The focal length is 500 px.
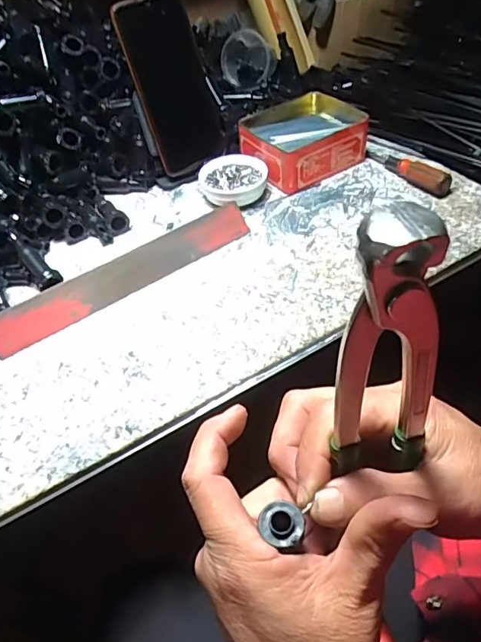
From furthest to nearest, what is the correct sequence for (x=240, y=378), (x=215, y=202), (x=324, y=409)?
1. (x=215, y=202)
2. (x=240, y=378)
3. (x=324, y=409)

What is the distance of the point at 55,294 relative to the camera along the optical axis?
1.428ft

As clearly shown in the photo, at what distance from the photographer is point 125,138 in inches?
22.21

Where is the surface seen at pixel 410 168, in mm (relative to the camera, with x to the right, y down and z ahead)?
(183, -164, 547)

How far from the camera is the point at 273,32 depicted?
0.715m

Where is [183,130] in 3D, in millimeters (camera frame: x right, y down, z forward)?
(-63, -211, 566)

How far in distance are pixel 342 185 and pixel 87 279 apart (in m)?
0.296

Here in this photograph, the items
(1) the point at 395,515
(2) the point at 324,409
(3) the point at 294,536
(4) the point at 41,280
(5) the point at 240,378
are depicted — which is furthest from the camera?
(4) the point at 41,280

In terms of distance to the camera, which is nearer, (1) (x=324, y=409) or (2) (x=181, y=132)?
(1) (x=324, y=409)

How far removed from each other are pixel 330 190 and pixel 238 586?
0.454m

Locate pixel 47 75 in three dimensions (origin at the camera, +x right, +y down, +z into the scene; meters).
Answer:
(-0.209, -0.266, 0.553)

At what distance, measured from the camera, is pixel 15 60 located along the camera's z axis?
1.766 ft

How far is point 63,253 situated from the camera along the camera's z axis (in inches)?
20.25

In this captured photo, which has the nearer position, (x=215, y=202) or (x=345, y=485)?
(x=345, y=485)

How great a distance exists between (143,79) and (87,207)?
143 mm

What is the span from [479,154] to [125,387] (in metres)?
0.453

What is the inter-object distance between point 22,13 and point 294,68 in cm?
36.2

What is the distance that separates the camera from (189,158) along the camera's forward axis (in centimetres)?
57.8

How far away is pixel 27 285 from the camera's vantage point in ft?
1.574

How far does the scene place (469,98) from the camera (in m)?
0.598

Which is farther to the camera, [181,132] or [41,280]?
[181,132]

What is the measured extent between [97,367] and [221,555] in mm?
244

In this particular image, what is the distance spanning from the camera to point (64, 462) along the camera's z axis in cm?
34.4
